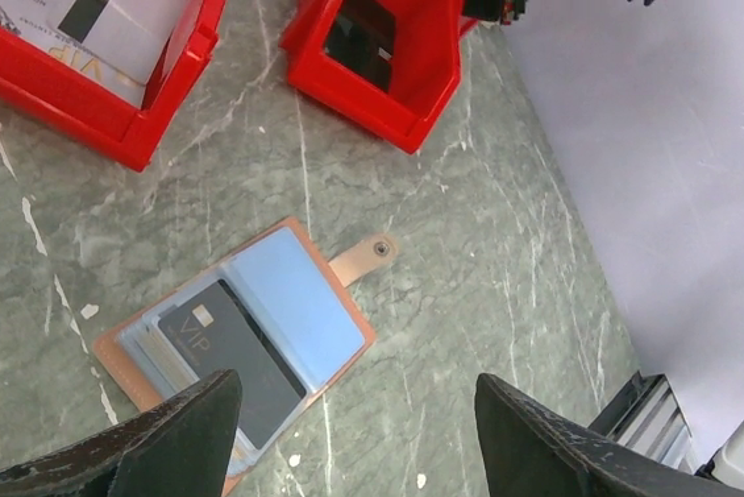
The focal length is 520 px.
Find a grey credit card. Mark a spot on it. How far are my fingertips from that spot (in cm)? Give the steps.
Where the fingertips would meet: at (365, 385), depth ≈ 14.9 cm
Grey credit card: at (211, 328), depth ≈ 27.9 cm
Ahead = object depth − fingertip depth = 27.9 − 14.9 = 13.0 cm
Right of the fingertips ≈ -8.2 cm
Down from the fingertips ≈ -1.4 cm
Total distance = √(ahead² + right² + down²) = √(13.0² + (-8.2)² + (-1.4)²) = 15.4 cm
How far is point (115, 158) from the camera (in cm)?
26.3
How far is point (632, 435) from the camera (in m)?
0.590
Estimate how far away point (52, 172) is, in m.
0.266
